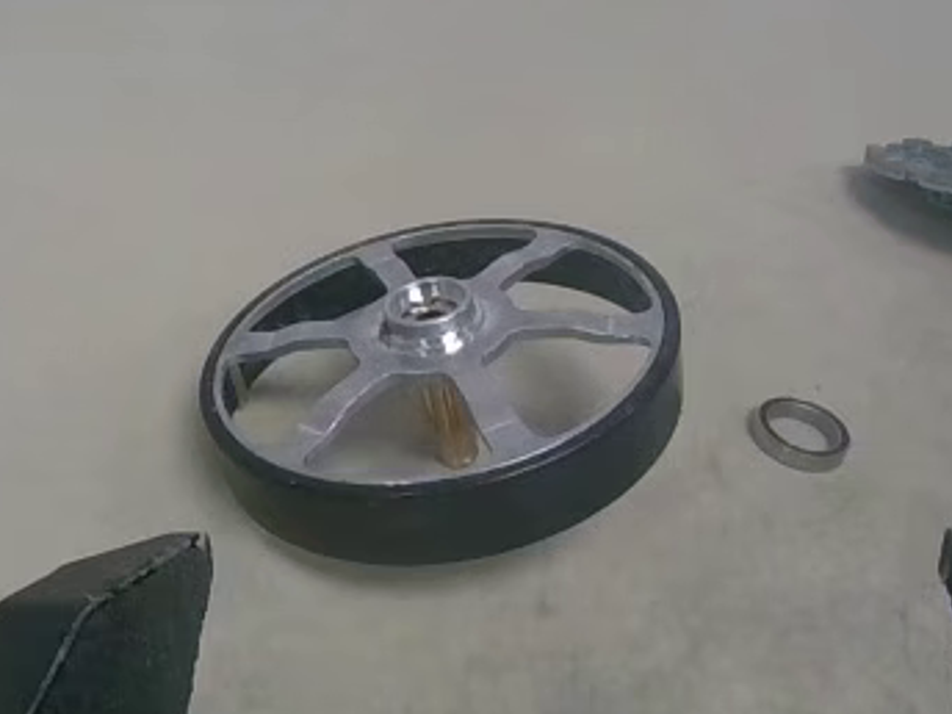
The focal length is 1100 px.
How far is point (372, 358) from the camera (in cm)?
18.8
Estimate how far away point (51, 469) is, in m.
0.200
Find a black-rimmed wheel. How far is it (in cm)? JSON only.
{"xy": [416, 303], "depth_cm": 19.3}
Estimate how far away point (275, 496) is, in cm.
16.9
